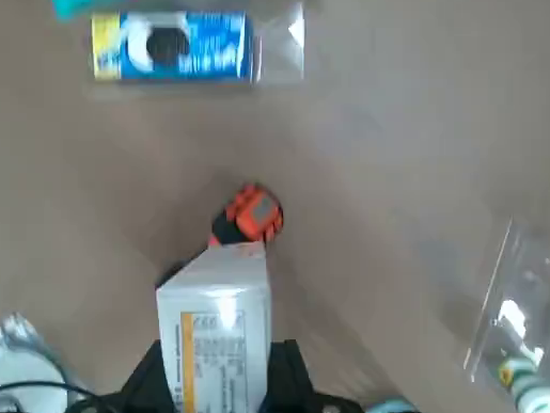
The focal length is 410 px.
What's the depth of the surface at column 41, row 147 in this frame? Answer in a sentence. The estimated depth of the surface at column 41, row 147 from the camera is 59.2 centimetres.
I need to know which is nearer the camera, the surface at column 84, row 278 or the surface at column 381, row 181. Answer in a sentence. From the camera's viewpoint, the closer of the surface at column 84, row 278 and the surface at column 381, row 181 is the surface at column 381, row 181.
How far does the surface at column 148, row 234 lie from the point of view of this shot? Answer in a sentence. Measured from the camera, the surface at column 148, row 234 is 60.2 centimetres away.
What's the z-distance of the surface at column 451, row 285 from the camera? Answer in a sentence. The picture puts the surface at column 451, row 285 at a depth of 56.5 centimetres.
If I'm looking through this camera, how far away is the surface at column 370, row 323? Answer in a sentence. The range from the camera to the surface at column 370, row 323 is 59.2 centimetres.
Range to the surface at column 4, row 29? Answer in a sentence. From the viewpoint of this photo, the surface at column 4, row 29 is 55.9 centimetres away.
